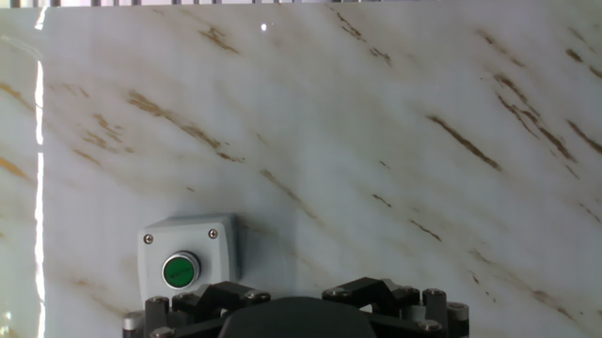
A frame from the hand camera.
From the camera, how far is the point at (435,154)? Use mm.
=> 411 mm.
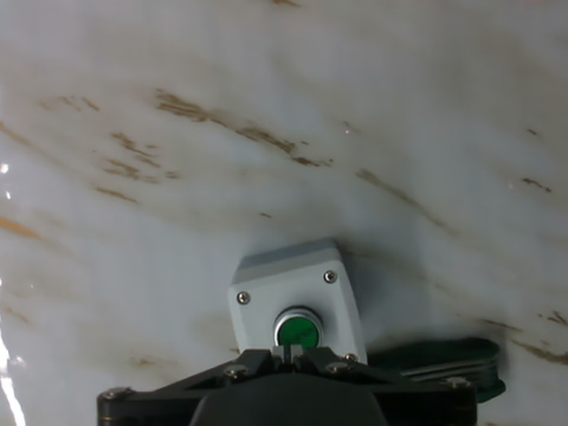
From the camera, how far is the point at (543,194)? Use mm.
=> 360 mm.
